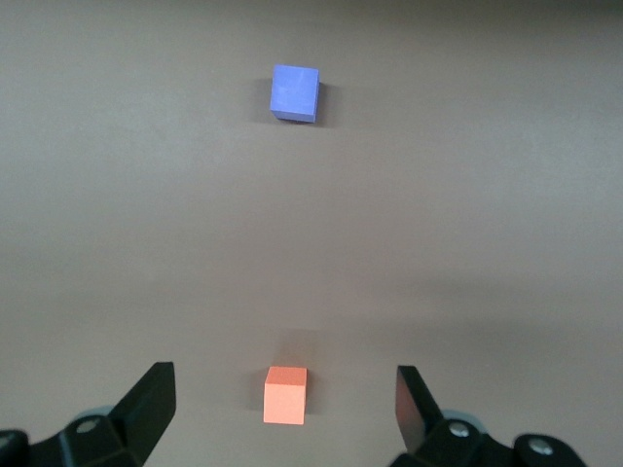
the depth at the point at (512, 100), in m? 0.553 m
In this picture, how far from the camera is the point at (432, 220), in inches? 22.7 in
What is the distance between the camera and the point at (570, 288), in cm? 58.6 cm
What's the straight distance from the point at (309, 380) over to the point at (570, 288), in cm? 44.0 cm
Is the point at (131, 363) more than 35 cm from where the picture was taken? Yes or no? Yes
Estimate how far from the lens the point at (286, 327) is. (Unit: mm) 604 mm
